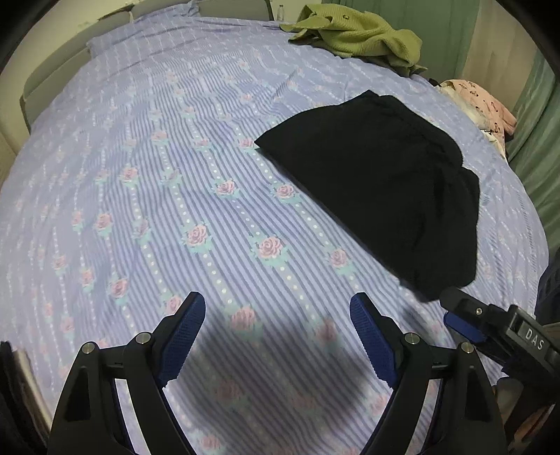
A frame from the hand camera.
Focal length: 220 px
**Is pixel (154, 86) farther from the camera than pixel (380, 160), or is it the other way around? Reply in plain English.**
Of pixel (154, 86) and pixel (380, 160), the one farther from the camera is pixel (154, 86).

**Give me the range from the camera to pixel (209, 230). Round it. Reply in plain English.**
In this image, the depth of pixel (209, 230) is roughly 20 centimetres.

**Camera distance of pixel (157, 113)? Round it. Reply in plain English.**
Pixel (157, 113) has a depth from the camera of 28 centimetres.

